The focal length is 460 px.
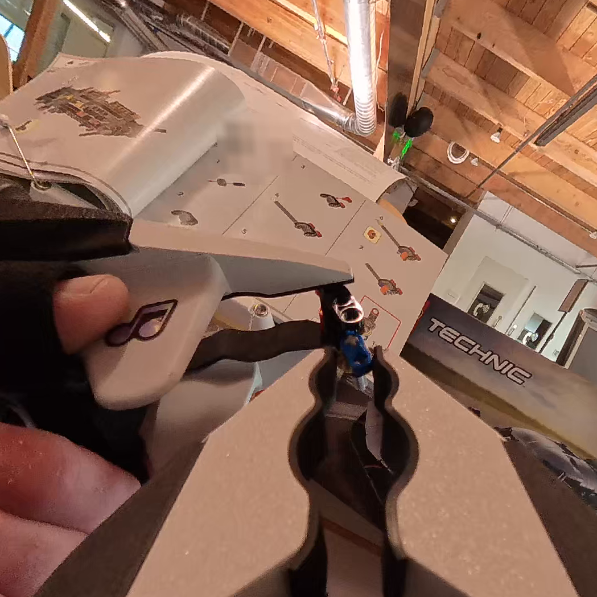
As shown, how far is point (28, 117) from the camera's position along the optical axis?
0.475 metres

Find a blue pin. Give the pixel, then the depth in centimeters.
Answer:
[353, 351], 14.0 centimeters

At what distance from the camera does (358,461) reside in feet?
1.647

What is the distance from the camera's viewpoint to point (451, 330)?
0.476 metres

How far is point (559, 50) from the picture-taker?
4.214 meters

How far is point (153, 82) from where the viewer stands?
489 millimetres

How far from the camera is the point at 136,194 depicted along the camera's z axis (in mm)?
408

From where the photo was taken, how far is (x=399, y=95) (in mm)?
5063

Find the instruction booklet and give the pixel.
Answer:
(223, 157)

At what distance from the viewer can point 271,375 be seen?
17.0cm
